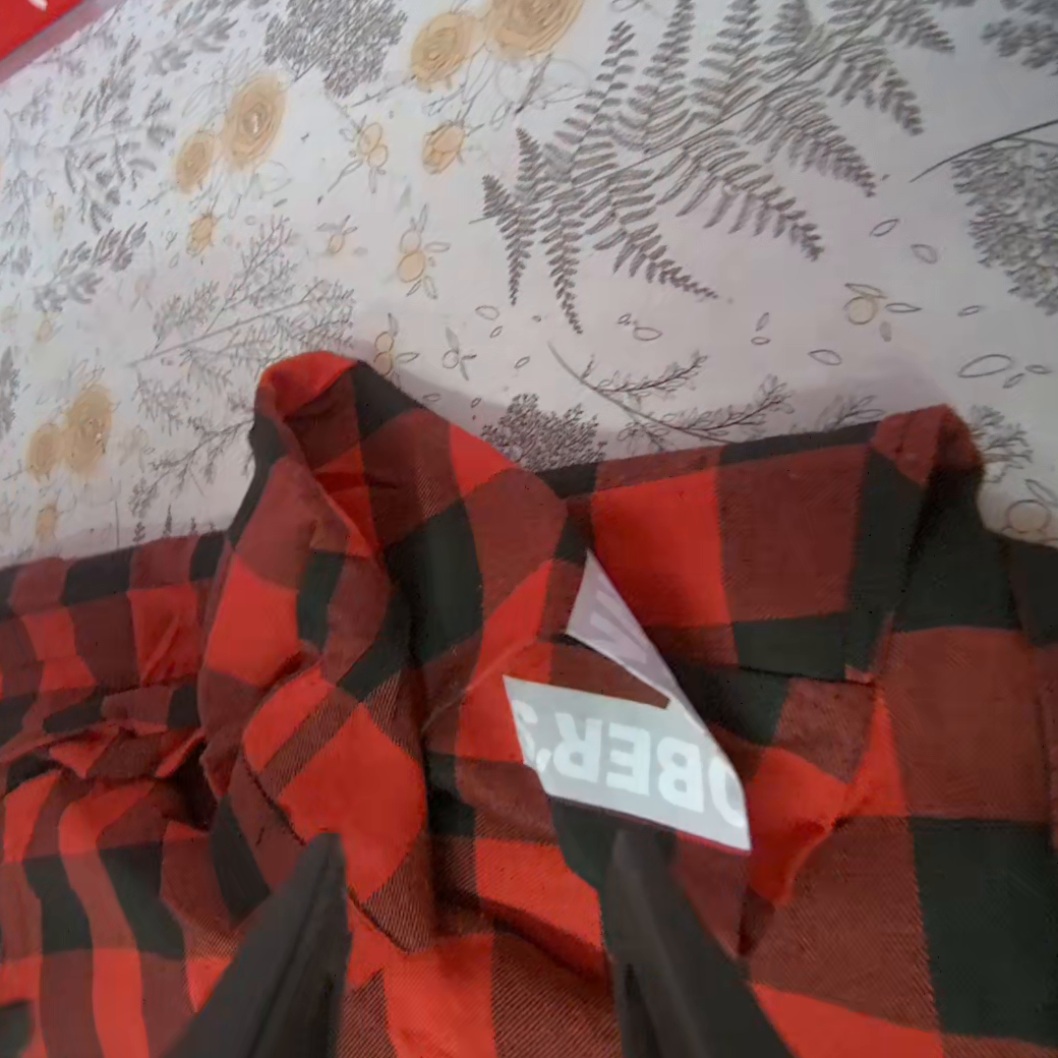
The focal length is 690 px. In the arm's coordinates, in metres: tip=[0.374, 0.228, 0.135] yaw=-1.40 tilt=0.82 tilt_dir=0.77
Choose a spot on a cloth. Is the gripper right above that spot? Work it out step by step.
Cloth: at (1002, 913)
Where the gripper would land: (668, 755)
Offset right in the image ≈ 0.068 m
Offset up in the image ≈ -0.028 m
Image right, in the arm's axes = (cos(yaw), sin(yaw)) = (cos(-1.40), sin(-1.40)) = (0.170, -0.985)
Image up, in the arm's axes = (-sin(yaw), cos(yaw)) = (0.985, 0.170)
Move = offset right × image right + offset up × image up = 0.068 × (0.170, -0.985) + (-0.028) × (0.985, 0.170) = (-0.016, -0.072) m
New position = tip + move = (0.374, 0.228) + (-0.016, -0.072) = (0.358, 0.156) m
Distance to move = √((-0.016)² + (-0.072)²) = 0.074 m
Lined up (within 0.02 m)? 0.074 ≥ 0.02, so no
